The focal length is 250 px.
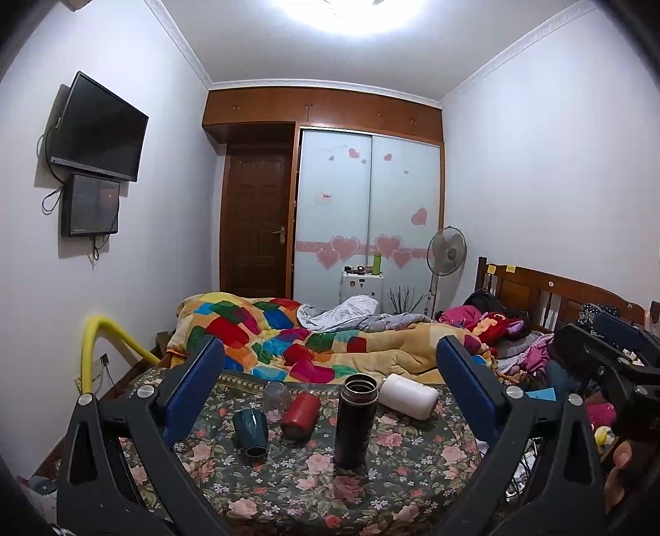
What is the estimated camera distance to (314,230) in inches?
95.33

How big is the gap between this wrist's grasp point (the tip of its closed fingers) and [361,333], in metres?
0.995

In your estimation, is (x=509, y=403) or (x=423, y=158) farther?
(x=423, y=158)

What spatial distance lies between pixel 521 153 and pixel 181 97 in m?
2.670

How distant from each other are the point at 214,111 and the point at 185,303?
2.087 meters

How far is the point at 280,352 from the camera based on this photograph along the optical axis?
1001 mm

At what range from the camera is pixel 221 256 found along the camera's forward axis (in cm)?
296.7

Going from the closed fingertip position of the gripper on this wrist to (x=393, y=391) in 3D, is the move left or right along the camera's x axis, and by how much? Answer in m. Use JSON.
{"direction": "right", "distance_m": 0.148}

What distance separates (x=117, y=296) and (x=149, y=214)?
0.667 m

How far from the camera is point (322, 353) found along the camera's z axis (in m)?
0.992

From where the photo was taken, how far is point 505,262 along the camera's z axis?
4.950ft

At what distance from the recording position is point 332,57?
1651mm

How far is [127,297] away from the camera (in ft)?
4.098

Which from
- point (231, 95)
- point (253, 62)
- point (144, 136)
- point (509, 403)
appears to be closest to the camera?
point (509, 403)

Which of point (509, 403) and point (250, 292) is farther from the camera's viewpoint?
point (250, 292)

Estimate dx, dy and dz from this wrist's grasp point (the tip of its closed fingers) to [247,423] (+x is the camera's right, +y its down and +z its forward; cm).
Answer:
(-16.2, 27.4, 27.9)

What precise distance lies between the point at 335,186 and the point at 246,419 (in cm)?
223.6

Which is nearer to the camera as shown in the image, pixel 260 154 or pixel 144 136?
pixel 144 136

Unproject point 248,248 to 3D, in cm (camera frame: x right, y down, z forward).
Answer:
(-99.6, -21.2, 298.4)

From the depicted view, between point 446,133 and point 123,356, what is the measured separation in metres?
3.440

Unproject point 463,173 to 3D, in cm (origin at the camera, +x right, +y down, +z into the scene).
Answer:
(124.4, -85.9, 202.7)

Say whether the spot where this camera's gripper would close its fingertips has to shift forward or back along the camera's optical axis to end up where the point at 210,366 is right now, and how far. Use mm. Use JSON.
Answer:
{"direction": "back", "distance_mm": 26}

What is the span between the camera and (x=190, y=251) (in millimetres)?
2306

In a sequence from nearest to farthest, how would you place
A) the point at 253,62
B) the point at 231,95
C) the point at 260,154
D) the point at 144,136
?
the point at 144,136
the point at 253,62
the point at 231,95
the point at 260,154

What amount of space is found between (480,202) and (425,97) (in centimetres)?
140.4

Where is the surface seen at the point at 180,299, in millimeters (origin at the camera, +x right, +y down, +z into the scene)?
(-1418, 319, 2084)

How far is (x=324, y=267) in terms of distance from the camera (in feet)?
8.113
